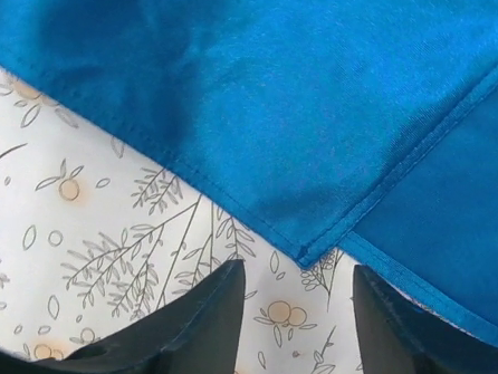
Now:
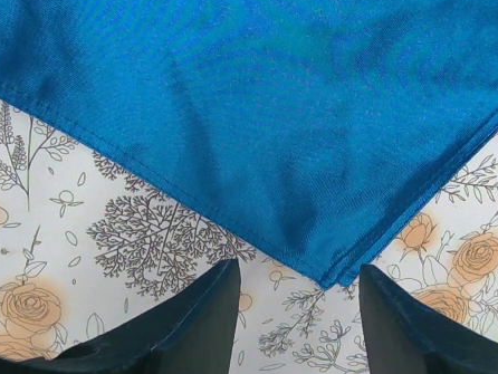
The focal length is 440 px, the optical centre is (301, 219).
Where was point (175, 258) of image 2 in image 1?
hidden
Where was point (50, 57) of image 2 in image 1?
[375, 156]
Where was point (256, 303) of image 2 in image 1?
out of view
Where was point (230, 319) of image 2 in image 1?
on the gripper
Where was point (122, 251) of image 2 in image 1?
hidden
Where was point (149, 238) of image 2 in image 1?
hidden
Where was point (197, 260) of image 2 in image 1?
hidden
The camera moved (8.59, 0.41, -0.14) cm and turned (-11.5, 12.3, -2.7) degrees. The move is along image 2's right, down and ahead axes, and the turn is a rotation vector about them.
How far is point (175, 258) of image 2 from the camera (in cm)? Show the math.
In image 1: hidden, so can't triangulate
Estimated depth: about 20.3 cm
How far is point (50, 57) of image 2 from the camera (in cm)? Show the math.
In image 1: (375, 156)
Lens distortion: small
With the camera's turn undone = (375, 156) rotated by (11.5, -12.3, 2.7) degrees = (286, 65)
Shift in x = 286 - 50 = 236 px
Pixels from centre = 286 - 301 = -15 px
Depth = (focal length * move right - pixels from centre * move ahead) / shift = (440 * 8.59 - (-15) * (-0.14)) / 236 = (3779.6 - 2.1) / 236 = 3777.5 / 236 = 16.0 cm
